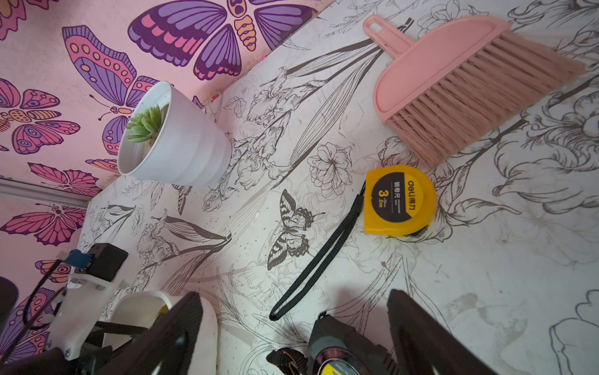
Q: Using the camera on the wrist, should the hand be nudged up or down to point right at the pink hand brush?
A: Go up to aim at the pink hand brush.
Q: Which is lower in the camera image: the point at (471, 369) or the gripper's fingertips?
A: The point at (471, 369) is lower in the camera image.
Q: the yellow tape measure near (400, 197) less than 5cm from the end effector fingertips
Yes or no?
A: No.
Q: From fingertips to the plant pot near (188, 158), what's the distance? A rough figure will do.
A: Estimated at 25cm.
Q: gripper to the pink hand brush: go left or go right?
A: Easy: right.
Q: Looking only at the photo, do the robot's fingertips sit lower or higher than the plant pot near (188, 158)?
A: In the photo, the robot's fingertips appear lower than the plant pot near (188, 158).
